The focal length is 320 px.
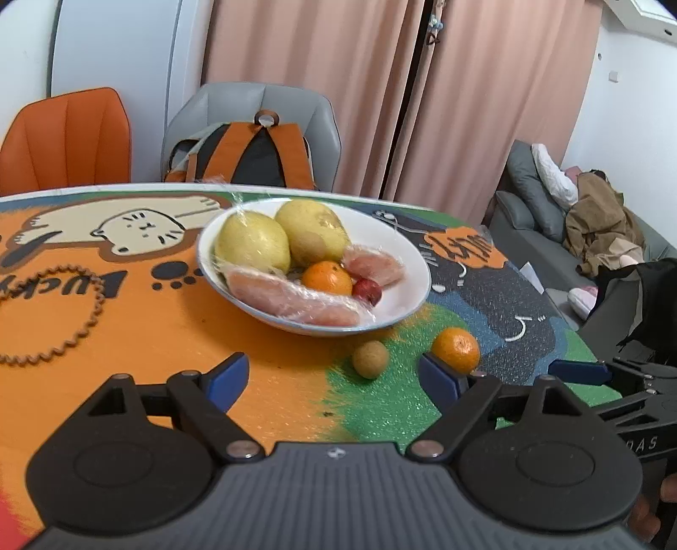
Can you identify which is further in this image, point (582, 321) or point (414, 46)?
point (414, 46)

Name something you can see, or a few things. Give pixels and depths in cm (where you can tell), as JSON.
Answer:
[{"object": "sofa", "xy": [549, 220], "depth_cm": 162.4}, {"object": "orange chair", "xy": [67, 140]}, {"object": "small brown kiwi", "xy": [371, 359], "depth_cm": 20.5}, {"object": "white bowl", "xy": [405, 250]}, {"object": "backpack", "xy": [249, 156], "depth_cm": 66.2}]

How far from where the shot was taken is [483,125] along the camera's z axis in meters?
1.544

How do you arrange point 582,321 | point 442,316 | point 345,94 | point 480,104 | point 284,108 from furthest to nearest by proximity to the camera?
1. point 480,104
2. point 345,94
3. point 582,321
4. point 284,108
5. point 442,316

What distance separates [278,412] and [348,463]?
0.455 ft

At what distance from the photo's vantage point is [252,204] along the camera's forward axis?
31.7 cm

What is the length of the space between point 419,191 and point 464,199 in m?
0.369

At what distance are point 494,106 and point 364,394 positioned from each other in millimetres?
1926

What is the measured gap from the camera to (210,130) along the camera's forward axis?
2.245 feet

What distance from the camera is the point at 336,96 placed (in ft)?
4.323

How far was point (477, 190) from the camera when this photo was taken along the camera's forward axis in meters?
1.832

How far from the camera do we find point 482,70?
131.0 centimetres

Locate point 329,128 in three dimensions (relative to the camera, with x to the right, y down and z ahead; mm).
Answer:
(-15, -394, 743)

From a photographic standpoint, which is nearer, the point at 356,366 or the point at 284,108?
the point at 356,366

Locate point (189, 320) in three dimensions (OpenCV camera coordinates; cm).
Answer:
(-11.3, 3.0, 22.5)

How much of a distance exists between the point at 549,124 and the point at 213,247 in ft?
7.894

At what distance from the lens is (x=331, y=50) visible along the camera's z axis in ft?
3.826

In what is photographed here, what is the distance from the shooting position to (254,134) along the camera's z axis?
0.688m
